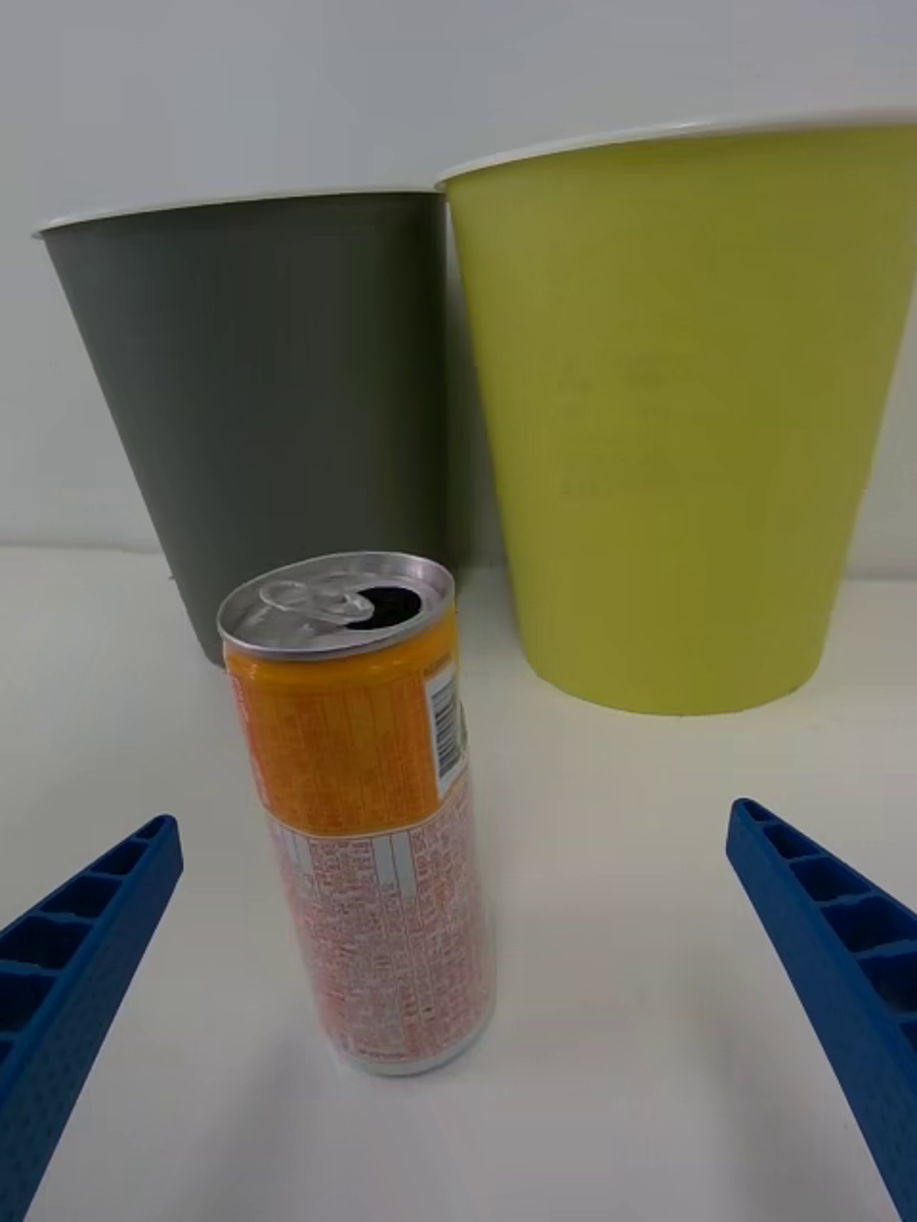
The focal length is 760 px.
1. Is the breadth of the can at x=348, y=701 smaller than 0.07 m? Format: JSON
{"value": true}
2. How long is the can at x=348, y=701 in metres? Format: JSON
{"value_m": 0.135}
